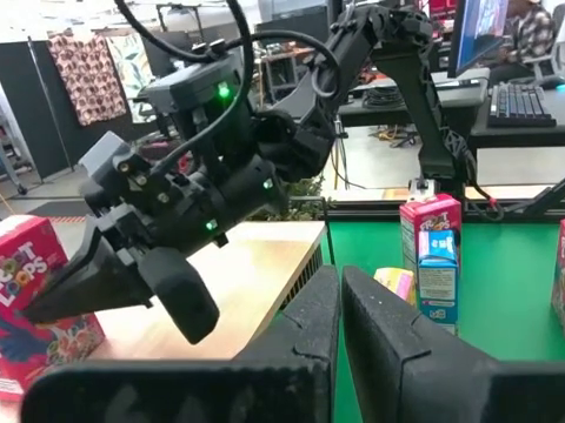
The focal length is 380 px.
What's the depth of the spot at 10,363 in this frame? roughly 26.9 centimeters
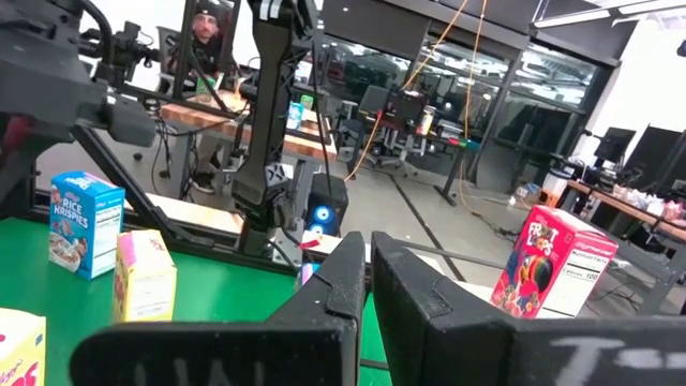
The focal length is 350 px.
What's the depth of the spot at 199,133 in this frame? roughly 152.8 centimeters
